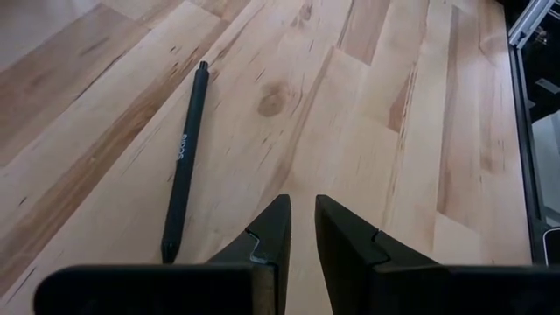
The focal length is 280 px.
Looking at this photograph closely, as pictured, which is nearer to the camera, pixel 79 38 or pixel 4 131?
pixel 4 131

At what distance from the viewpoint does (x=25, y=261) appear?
13.7cm

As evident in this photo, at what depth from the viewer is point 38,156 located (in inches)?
6.24

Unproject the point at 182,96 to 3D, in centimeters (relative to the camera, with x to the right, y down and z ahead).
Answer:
(-7.2, -4.6, 20.3)

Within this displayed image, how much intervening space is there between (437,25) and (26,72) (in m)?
0.426

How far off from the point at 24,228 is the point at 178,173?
7.9 cm

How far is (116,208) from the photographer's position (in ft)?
0.521

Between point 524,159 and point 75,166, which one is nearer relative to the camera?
point 75,166

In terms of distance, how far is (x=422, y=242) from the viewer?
20.9 centimetres

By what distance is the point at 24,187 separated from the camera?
0.150m

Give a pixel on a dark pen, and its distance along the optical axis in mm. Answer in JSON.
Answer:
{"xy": [183, 166], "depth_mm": 175}

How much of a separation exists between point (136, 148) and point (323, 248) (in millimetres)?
140

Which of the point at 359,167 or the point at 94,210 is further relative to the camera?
the point at 359,167

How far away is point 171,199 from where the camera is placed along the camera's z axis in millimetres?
166

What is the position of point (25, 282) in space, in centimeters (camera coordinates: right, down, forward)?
(-12.2, 5.8, 13.3)

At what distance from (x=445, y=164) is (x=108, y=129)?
270 mm

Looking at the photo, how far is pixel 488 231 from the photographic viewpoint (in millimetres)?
234

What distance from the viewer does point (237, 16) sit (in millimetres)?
258
